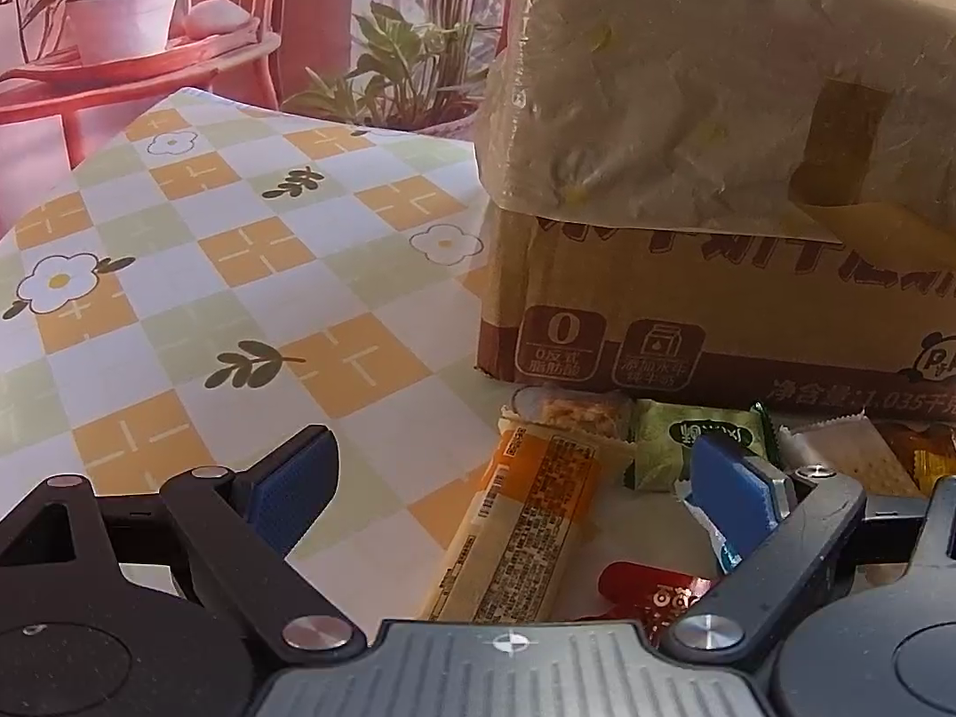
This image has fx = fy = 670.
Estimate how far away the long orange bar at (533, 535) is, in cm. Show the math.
True span ≈ 3.8 cm
Opposite edges: (468, 510), (572, 550)
Span in pixels = √((572 - 468)² + (550 - 510)²) = 111 px
Depth = focal length × true span / span in pixels = 670 × 3.8 / 111 = 22.9 cm
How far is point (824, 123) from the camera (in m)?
0.22
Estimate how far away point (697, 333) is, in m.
0.28
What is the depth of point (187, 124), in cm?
48.9
